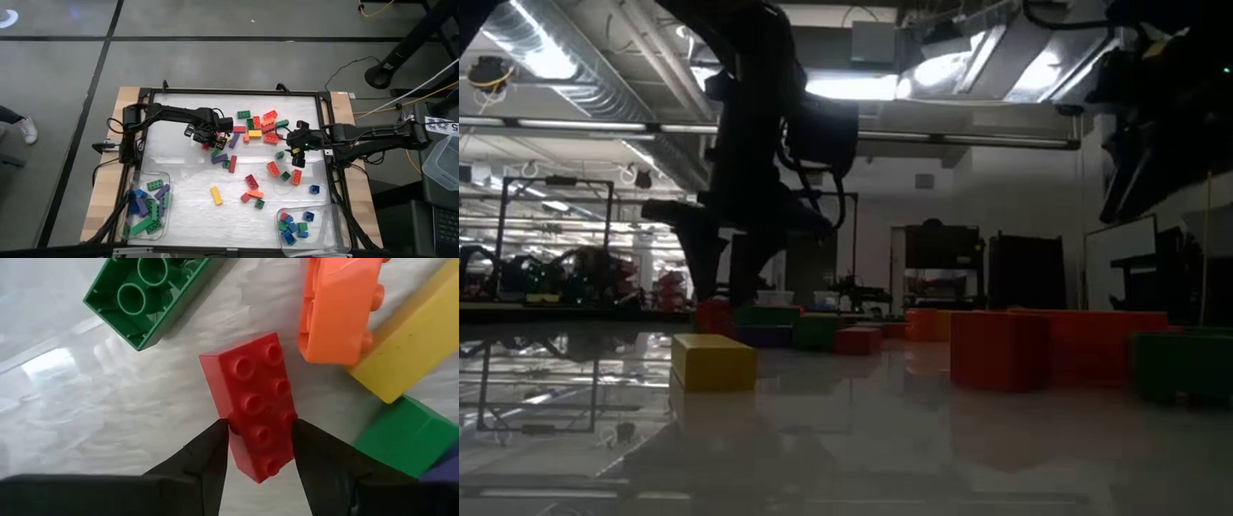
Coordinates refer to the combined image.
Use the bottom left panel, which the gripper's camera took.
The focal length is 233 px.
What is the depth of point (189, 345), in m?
0.122
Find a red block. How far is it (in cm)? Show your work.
Location: (255, 404)
Endpoints: (228, 419), (292, 399)
Span in the image = √((292 - 228)² + (419 - 399)²) = 67 px
Physical span ≈ 3.0 cm
Distance = focal length × physical span / span in the image = 233 × 3.0 / 67 = 10.4 cm
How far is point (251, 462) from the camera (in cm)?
10.2
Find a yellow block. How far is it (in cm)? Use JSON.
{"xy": [405, 343], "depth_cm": 9.3}
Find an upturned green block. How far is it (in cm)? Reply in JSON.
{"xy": [147, 294], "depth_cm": 9.6}
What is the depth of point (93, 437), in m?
0.156
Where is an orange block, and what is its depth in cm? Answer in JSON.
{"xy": [344, 307], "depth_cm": 8.2}
